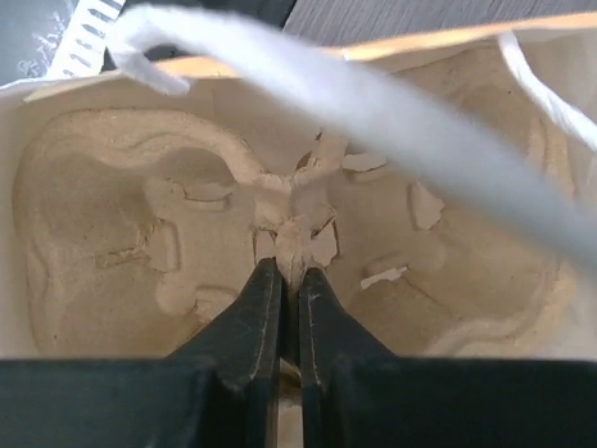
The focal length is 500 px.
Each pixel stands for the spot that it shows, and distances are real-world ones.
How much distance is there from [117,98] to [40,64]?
243 mm

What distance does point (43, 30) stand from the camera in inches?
13.28

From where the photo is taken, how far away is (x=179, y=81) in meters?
0.142

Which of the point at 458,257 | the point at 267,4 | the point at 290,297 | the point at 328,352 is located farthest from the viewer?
the point at 267,4

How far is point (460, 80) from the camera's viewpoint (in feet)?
0.527

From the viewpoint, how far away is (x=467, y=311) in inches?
6.67

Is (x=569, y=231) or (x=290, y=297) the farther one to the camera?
(x=569, y=231)

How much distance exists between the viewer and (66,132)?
0.151 meters

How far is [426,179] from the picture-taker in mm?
186

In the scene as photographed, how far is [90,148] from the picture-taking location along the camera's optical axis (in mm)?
150

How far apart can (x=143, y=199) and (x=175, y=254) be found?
0.024 m

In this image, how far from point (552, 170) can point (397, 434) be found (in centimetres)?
16.0

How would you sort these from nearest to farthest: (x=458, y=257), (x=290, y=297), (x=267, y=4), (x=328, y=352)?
(x=328, y=352)
(x=290, y=297)
(x=458, y=257)
(x=267, y=4)

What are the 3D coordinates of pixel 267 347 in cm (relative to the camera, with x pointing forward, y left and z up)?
(8.5, 0.5, -2.1)

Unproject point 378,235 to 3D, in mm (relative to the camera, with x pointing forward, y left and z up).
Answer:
(187, -30, -4)

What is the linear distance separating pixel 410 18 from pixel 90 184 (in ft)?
0.956

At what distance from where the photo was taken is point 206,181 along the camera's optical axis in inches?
6.61

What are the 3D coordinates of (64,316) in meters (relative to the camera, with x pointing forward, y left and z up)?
(0.174, 0.081, -0.032)

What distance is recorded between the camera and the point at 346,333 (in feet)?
0.302

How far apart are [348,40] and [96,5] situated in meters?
0.177

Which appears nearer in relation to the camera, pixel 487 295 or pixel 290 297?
pixel 290 297

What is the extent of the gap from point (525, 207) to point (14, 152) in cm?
17.0

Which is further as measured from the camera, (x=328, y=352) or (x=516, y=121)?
(x=516, y=121)
